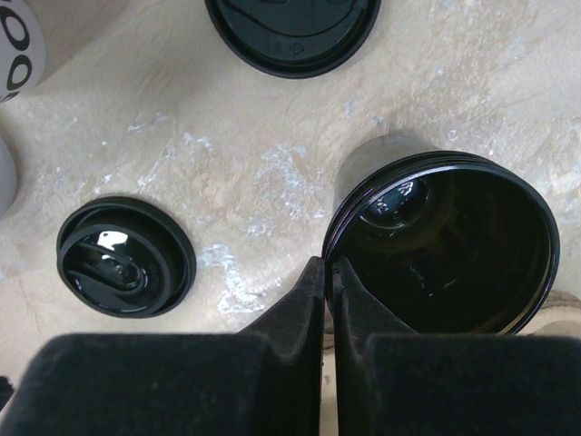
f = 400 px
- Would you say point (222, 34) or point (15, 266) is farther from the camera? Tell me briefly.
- Probably point (15, 266).
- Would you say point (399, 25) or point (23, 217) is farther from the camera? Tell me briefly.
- Probably point (23, 217).
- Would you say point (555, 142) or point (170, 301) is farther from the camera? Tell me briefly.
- Probably point (170, 301).
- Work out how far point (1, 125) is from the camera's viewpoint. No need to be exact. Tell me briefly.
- Roughly 10 inches.
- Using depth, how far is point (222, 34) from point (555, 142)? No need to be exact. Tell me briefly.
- 8 inches or so.
